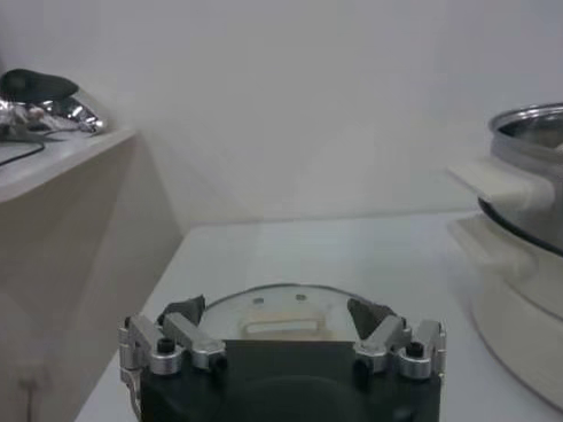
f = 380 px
Checking the point at (73, 313) against the point at (546, 55), the farther from the camera turns out to be the point at (73, 313).
The camera sees the point at (95, 47) at a depth of 0.619 metres.
The range from the camera to the point at (470, 150) is 0.657 metres.
A straight line from the point at (506, 301) to the point at (343, 29) would be 0.453 metres long.
The distance from the camera to the point at (506, 301) is 0.350 metres.
Seen from the camera, the point at (343, 29) lies at a depth of 0.593 metres.
distance from the point at (95, 47) to the point at (546, 55) is roughly 0.720 metres
From the viewpoint of this photo, the point at (510, 291) is 0.343 metres away.
